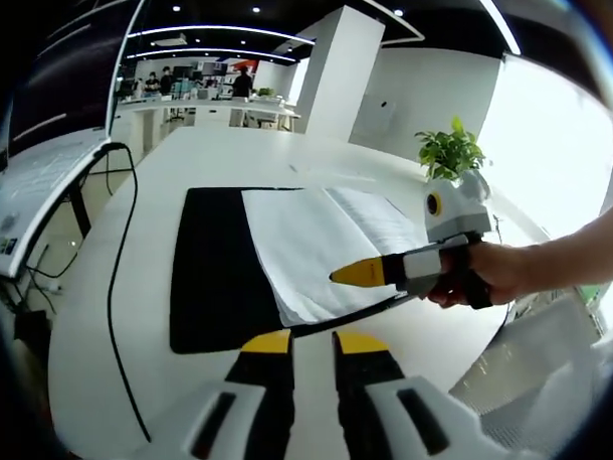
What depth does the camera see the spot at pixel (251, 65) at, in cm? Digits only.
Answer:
515.3
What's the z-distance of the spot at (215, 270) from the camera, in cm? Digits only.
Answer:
23.7
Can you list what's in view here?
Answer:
There is a white table with a black mat, a white cloth or paper-like sheet, a green plant, a black cable, a hand holding a yellow-tipped device, and people in the background.
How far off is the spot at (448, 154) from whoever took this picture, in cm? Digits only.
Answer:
74.0
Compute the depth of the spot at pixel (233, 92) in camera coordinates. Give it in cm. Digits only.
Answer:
359.5
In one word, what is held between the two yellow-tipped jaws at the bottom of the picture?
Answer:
Nothing
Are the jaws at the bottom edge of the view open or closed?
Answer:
The jaws are open, with a gap between their yellow tips.
